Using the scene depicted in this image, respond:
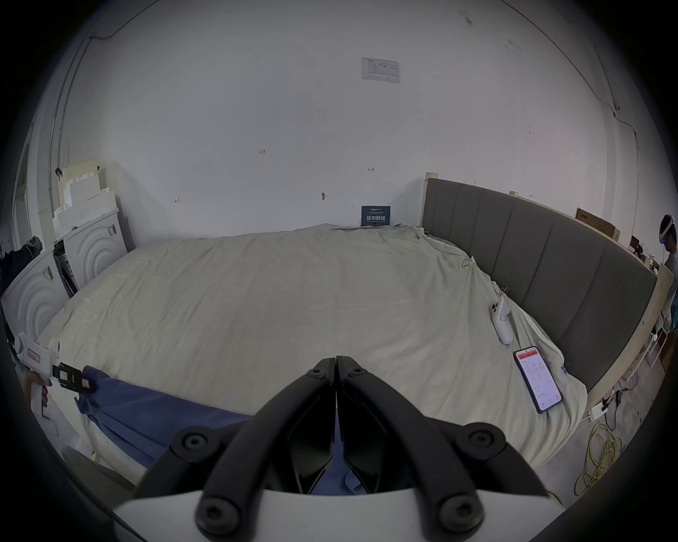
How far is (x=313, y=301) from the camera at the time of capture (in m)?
0.515

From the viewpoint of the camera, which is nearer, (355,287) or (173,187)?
(355,287)

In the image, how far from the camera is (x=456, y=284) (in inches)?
21.51

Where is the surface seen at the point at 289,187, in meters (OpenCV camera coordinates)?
(-0.280, -0.474, 1.048)

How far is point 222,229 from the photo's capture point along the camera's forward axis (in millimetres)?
1115

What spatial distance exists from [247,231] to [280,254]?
52.8 cm

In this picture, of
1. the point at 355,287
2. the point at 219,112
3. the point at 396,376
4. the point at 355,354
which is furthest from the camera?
the point at 219,112

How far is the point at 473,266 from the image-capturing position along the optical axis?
1.975 ft

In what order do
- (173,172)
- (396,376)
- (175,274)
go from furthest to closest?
(173,172) → (175,274) → (396,376)

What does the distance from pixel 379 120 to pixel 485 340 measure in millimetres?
1137

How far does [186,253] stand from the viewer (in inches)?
32.44

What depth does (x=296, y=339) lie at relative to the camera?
40.6cm

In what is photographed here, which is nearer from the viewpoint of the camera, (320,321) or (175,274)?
(320,321)

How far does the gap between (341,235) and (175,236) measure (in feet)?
3.853

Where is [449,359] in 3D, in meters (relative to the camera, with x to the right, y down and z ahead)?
(0.223, 0.177, 0.342)

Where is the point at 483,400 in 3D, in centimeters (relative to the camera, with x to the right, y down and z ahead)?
(26.0, 23.2, 25.1)

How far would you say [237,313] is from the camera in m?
0.467

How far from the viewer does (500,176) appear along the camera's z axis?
3.452 ft

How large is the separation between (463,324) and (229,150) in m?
1.328

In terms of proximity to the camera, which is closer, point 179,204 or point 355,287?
point 355,287

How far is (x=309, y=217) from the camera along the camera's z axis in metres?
1.140

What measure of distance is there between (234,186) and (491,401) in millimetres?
1382

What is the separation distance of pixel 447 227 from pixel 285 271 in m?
0.714
